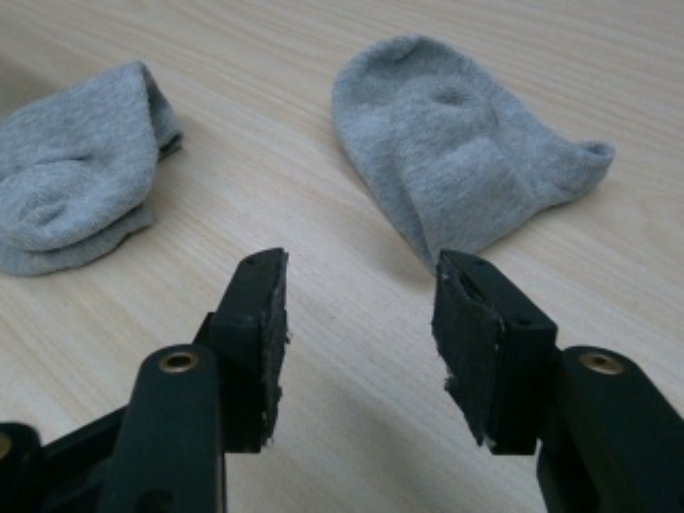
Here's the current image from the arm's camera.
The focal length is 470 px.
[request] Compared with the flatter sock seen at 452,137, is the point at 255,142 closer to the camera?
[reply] No
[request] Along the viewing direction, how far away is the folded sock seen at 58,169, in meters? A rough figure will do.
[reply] Depth: 0.17 m.
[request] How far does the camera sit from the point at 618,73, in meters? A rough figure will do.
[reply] Depth: 0.22 m.
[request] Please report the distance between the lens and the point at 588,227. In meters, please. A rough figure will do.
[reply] Roughly 0.17 m.
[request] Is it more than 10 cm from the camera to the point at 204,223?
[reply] Yes
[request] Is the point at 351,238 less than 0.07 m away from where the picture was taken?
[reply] No
